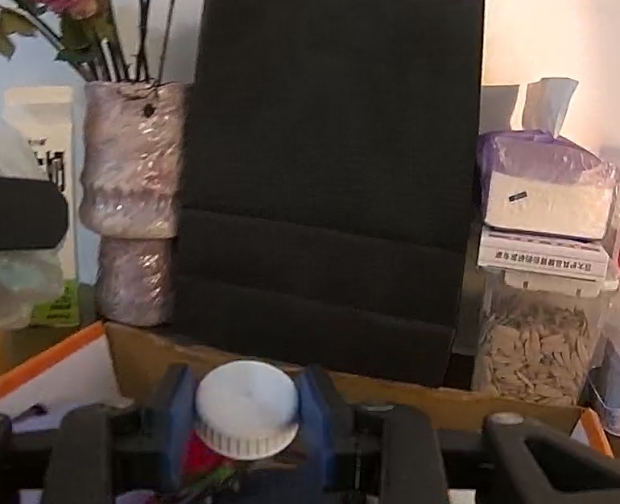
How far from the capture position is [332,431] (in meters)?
0.100

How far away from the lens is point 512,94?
53.9cm

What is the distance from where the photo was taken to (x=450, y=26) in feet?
1.414

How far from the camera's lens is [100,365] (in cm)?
39.1

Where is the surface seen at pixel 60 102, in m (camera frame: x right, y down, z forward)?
(-0.238, -0.145, 0.530)

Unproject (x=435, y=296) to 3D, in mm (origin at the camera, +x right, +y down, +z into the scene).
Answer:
(102, 36, 480)

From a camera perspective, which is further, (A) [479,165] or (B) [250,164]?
(B) [250,164]

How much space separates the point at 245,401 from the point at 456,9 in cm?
39.7

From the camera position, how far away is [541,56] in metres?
0.524

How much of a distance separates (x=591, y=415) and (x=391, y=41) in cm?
31.3

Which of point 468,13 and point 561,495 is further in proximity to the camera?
point 468,13

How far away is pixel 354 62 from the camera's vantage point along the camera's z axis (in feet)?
1.542

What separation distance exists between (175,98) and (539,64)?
0.347 m

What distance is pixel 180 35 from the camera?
2.034 feet

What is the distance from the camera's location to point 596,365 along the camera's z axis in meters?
0.474

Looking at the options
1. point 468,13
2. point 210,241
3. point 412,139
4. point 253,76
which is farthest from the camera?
point 210,241

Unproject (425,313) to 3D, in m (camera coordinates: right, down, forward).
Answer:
(0.095, 0.051, 0.486)

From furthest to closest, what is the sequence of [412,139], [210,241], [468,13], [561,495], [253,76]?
[210,241]
[253,76]
[412,139]
[468,13]
[561,495]

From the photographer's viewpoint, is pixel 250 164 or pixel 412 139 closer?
pixel 412 139

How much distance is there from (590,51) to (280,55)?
0.975 ft

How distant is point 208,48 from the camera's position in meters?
0.507

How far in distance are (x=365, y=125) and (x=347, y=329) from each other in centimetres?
17.2

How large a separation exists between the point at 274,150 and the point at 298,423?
1.330 ft
